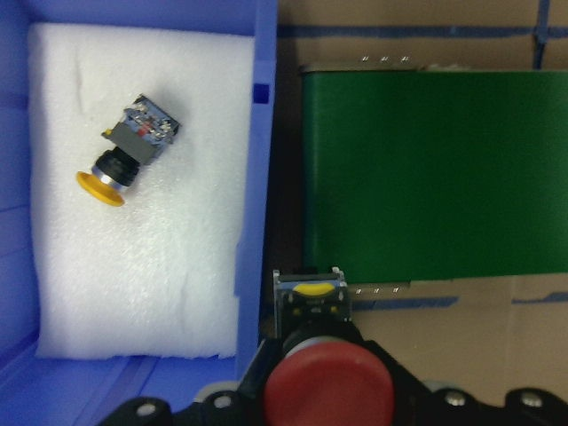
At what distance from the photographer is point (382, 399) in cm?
10.8

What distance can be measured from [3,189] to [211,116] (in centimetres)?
15.7

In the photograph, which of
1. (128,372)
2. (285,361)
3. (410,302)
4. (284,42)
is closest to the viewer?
(285,361)

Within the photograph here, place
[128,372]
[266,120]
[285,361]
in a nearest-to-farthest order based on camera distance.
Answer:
1. [285,361]
2. [266,120]
3. [128,372]

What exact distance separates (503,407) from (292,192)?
0.27 meters

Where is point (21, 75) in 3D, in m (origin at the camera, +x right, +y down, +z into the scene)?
(-0.198, -0.104, 0.306)

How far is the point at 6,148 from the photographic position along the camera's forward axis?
29.4 cm

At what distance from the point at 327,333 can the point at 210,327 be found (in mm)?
236

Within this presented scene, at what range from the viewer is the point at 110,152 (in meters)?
0.30

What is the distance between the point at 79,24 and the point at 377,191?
0.26 metres

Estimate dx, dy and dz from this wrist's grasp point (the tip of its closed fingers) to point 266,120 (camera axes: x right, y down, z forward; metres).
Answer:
(-0.023, -0.107, 0.055)

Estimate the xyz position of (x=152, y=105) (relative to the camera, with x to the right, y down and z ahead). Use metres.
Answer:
(-0.094, -0.077, 0.289)

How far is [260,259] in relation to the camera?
0.23 metres

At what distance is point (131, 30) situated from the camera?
31.2 centimetres

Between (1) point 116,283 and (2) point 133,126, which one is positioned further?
(1) point 116,283

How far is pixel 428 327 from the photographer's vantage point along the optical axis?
1.275 ft

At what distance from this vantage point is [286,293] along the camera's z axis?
14.8 centimetres

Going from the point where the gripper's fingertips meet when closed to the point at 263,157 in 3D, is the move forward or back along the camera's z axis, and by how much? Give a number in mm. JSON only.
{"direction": "forward", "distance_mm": 57}

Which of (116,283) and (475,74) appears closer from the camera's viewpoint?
(475,74)

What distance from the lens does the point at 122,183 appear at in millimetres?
295

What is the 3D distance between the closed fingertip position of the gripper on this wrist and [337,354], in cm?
5.8

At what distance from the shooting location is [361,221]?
0.973 feet

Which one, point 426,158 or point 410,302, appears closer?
point 426,158

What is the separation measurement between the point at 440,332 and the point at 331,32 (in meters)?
0.29

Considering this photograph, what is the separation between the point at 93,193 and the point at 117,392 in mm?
143

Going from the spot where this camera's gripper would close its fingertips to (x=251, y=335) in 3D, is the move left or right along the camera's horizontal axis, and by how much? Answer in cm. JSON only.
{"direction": "left", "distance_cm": 3.2}

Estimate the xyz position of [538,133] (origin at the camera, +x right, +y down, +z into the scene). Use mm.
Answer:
(182, -59, 297)
